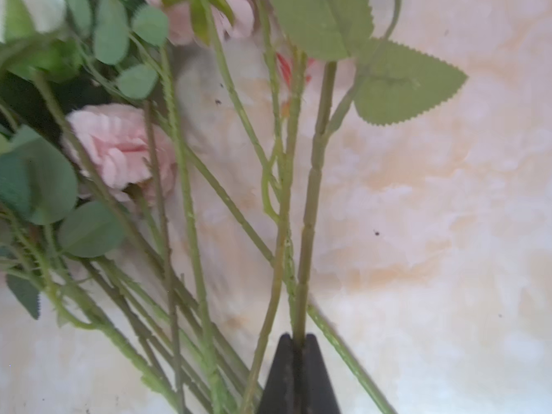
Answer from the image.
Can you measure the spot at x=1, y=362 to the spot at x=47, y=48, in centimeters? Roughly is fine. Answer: ~23 centimeters
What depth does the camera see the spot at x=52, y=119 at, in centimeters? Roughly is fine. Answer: ~19 centimeters
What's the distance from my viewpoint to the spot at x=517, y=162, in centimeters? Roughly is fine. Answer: ~14 centimeters
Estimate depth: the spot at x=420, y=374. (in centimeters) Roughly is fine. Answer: ~15 centimeters
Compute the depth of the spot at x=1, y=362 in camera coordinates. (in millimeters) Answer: ~243 millimeters
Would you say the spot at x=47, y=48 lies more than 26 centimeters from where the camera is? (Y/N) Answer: N
